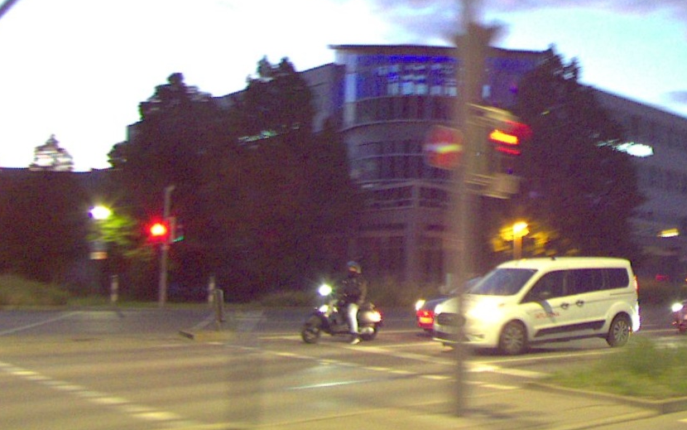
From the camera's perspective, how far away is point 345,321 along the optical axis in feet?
58.2

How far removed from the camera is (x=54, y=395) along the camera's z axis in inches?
415

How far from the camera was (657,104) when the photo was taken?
64.7 meters

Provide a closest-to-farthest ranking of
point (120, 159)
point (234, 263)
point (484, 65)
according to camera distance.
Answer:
point (484, 65) < point (120, 159) < point (234, 263)

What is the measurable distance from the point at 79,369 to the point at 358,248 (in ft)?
111

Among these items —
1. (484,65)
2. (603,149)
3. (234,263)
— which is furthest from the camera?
(234,263)

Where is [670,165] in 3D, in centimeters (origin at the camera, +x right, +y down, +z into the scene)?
(2753, -416, 6562)

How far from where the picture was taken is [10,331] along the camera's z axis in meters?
20.8

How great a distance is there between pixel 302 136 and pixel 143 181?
26.9ft

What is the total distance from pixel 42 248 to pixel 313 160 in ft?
86.8

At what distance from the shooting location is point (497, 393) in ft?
32.0

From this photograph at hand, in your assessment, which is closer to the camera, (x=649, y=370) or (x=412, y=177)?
(x=649, y=370)

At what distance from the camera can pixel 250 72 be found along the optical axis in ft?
143

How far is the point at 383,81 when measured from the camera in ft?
177

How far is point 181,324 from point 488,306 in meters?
10.3

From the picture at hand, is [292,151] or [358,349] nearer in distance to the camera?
[358,349]

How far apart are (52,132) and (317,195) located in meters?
28.0

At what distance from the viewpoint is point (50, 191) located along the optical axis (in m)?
59.9

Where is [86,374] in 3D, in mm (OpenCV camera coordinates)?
(-3592, 2208, 12578)

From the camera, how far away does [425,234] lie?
44.9m

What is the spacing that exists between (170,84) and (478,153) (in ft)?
130

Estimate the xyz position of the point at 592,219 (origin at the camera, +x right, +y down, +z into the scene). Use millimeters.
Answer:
(12740, 179, 40567)

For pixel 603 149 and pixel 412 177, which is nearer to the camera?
pixel 603 149
